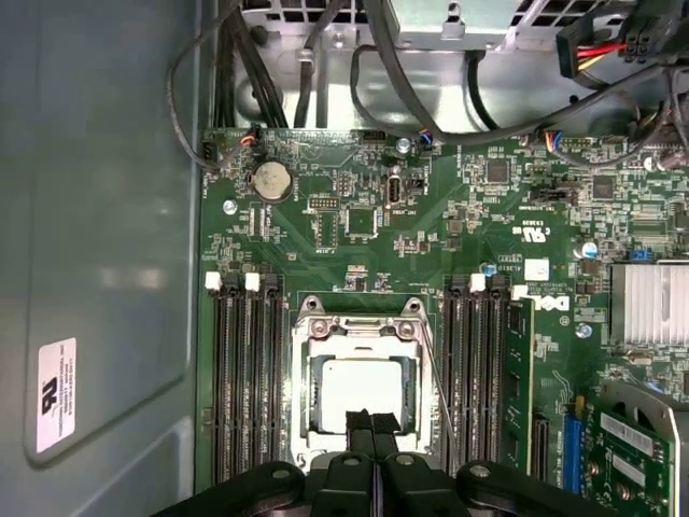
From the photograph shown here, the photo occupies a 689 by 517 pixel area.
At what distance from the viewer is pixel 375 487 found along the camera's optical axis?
0.111 m

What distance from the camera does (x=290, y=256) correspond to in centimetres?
23.4

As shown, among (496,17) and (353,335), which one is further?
(353,335)

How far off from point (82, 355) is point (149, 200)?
0.072m

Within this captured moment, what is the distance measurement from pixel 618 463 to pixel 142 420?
21.0cm

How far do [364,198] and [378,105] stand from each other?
6.0 cm

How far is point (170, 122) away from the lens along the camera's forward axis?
0.200m

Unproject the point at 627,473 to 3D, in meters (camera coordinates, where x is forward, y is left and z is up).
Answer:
(0.183, -0.123, -0.091)

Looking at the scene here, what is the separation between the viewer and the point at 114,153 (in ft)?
0.503

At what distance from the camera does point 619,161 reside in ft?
0.727

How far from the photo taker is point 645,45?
0.176m

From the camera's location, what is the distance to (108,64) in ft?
0.486

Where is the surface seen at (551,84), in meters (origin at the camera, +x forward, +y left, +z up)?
(0.246, -0.121, 0.105)

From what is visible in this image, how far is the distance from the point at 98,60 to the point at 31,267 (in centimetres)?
7.6

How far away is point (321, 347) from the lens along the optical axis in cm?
22.6

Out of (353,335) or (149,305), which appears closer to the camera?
(149,305)

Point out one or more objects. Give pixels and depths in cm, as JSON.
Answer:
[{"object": "thin lever rod", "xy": [435, 376], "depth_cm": 22.9}, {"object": "green board", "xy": [323, 214], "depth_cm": 23.4}, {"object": "white sticker", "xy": [55, 392], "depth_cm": 12.5}, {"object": "cpu cover", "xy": [303, 383], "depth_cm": 23.2}]

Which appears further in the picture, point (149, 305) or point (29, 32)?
point (149, 305)
